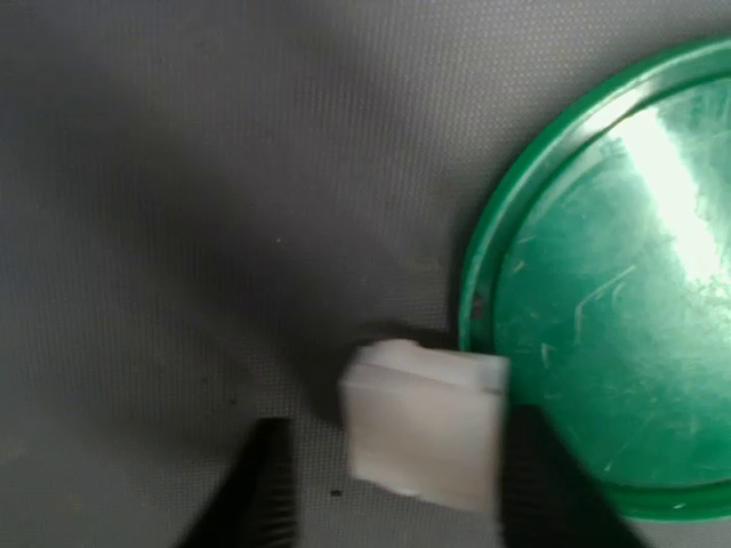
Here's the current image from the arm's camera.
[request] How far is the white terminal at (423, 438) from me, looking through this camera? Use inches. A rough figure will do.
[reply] 4 inches.
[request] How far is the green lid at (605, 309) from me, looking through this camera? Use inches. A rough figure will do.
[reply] 5 inches.
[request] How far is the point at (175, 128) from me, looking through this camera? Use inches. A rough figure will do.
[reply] 4 inches.
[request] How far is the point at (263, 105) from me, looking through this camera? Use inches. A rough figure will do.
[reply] 4 inches.
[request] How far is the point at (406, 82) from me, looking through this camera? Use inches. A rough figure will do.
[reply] 4 inches.
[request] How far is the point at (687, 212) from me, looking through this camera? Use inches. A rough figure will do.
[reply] 4 inches.
